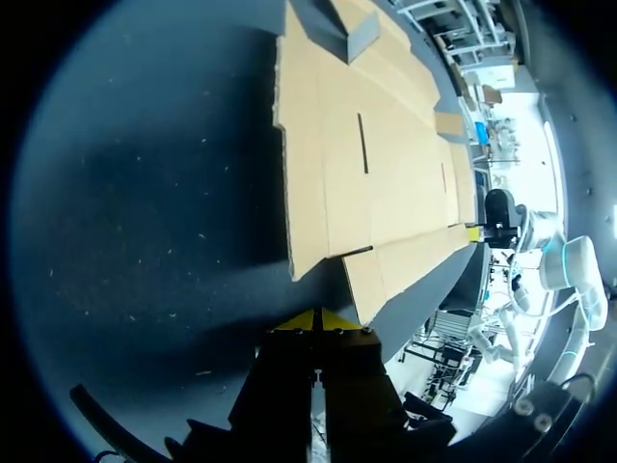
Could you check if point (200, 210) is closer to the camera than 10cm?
Yes.
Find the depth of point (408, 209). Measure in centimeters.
16.5
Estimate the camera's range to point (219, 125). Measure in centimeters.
6.6
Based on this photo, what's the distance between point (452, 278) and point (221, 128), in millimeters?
384
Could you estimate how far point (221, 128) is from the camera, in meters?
0.067
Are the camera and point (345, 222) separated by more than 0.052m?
Yes.
